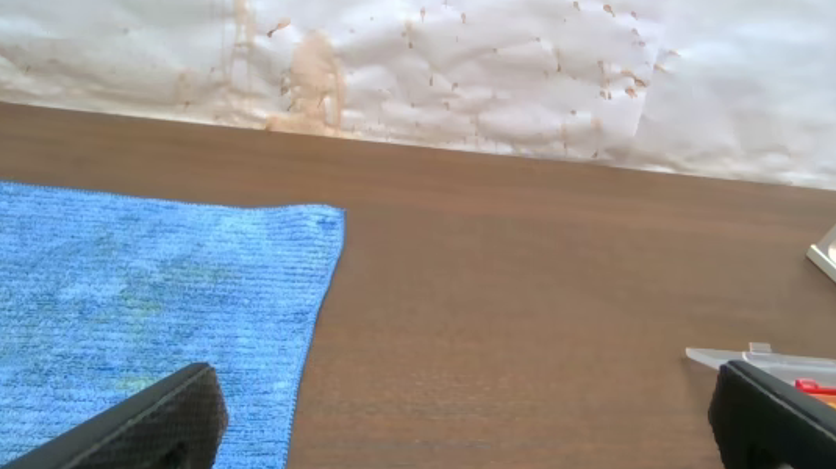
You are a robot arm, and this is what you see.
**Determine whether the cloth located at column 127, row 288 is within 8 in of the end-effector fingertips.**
No.

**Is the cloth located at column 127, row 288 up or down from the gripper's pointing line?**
Down.

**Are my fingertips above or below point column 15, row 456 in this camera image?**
Above.

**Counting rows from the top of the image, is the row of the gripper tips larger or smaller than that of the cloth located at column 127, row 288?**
Larger.

